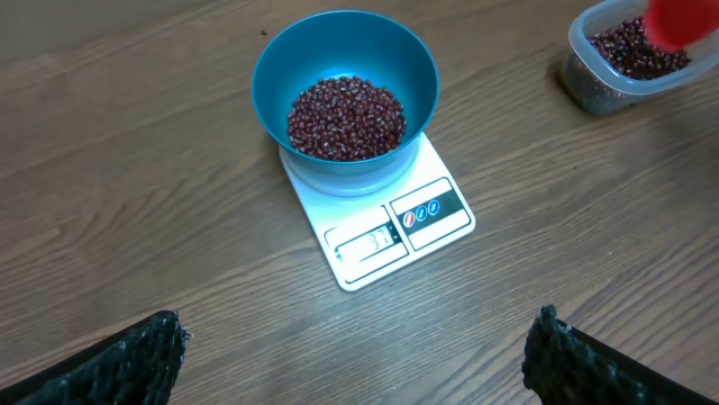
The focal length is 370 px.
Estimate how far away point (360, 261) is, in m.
0.352
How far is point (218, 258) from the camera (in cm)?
36.9
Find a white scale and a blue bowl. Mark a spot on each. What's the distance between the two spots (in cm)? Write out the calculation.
White scale: at (390, 214), depth ≈ 36.6 cm
Blue bowl: at (345, 43), depth ≈ 37.7 cm
Difference in the image plane ≈ 18.2 cm
Depth difference = 37.7 - 36.6 = 1.1 cm
Total distance = √(difference in the image plane² + depth difference²) = √(18.2² + 1.1²) = 18.2 cm
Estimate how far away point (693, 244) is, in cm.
37.8
